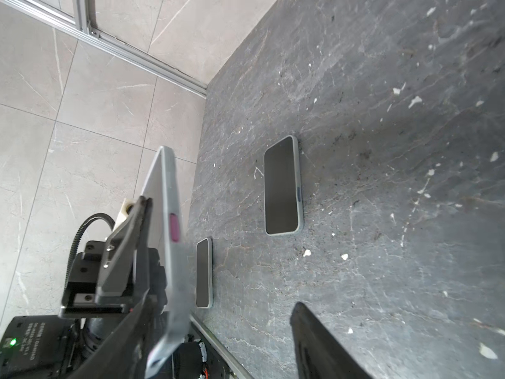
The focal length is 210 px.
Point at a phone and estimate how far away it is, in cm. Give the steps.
Location: (284, 221)
Opposite edges: (279, 141), (284, 234)
Size in pixels = sqrt((284 - 279)**2 + (234 - 141)**2) = 93 px
Physical size ~ 14.9 cm
Depth = focal length * physical size / size in pixels = 210 * 14.9 / 93 = 33.6 cm
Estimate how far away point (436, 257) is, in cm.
18.0
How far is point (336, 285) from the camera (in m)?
0.249
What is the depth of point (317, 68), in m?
0.340
